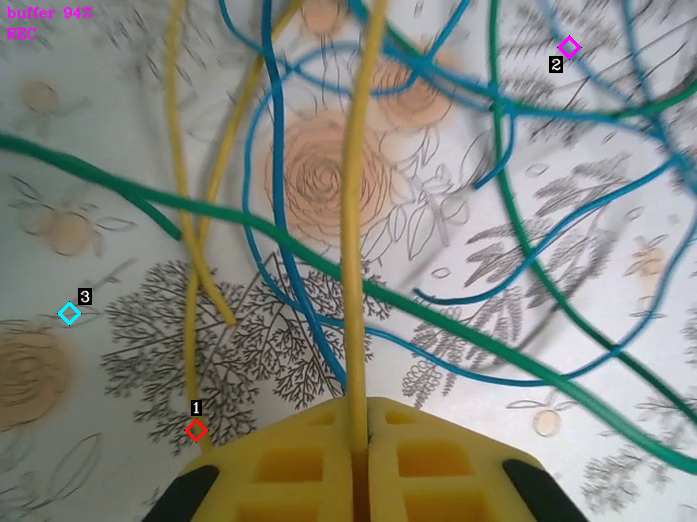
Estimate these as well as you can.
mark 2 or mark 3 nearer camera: Mark 3.
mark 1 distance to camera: 12.2 cm.
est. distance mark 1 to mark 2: 17.3 cm.
